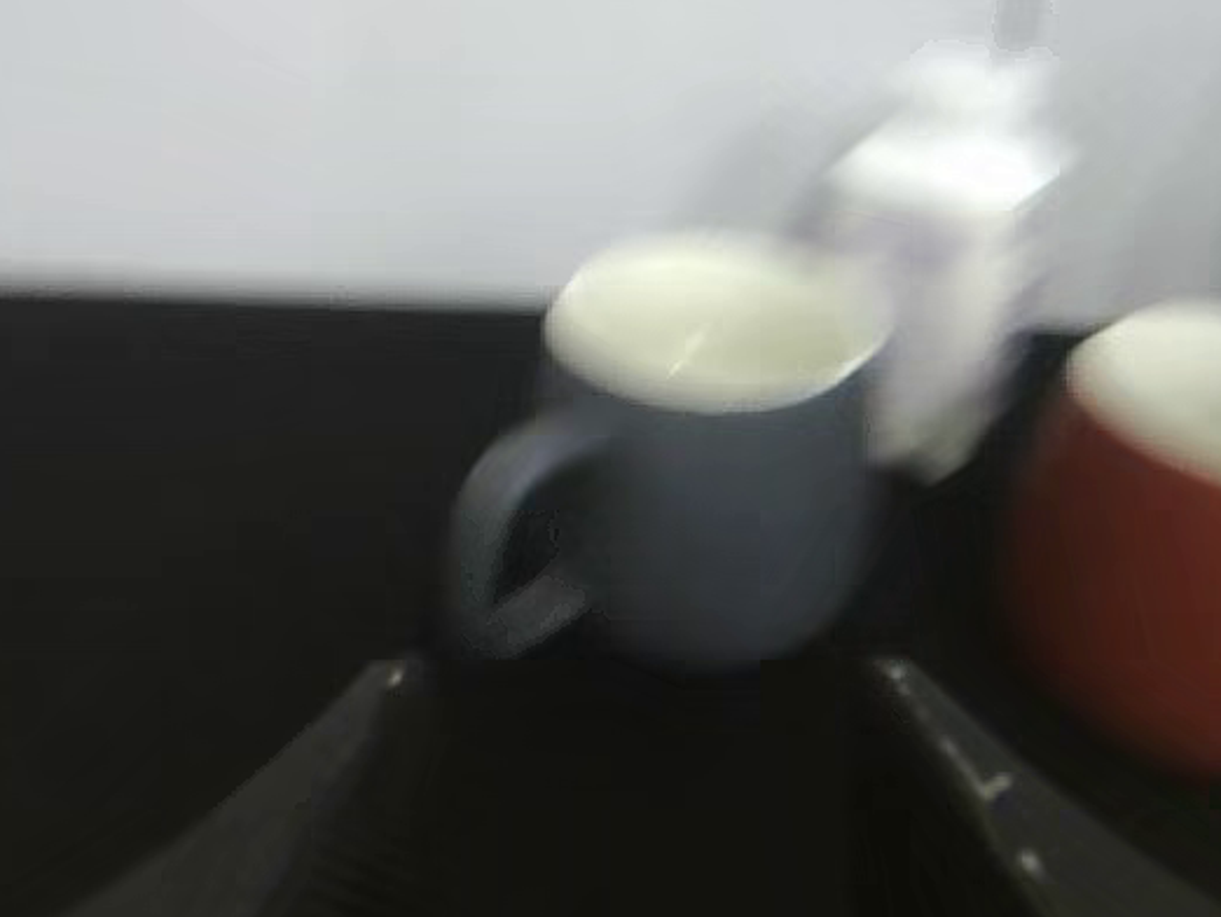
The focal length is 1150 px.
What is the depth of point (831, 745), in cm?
26.2
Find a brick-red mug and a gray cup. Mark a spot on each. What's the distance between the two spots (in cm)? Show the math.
Brick-red mug: at (1184, 508), depth ≈ 23.5 cm
Gray cup: at (700, 424), depth ≈ 23.9 cm
Difference in the image plane ≈ 9.9 cm
Depth difference = 23.9 − 23.5 = 0.4 cm
Distance = √(difference in the image plane² + depth difference²) = √(9.9² + 0.4²) = 9.9 cm
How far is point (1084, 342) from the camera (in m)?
0.437
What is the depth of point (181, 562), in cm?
30.7
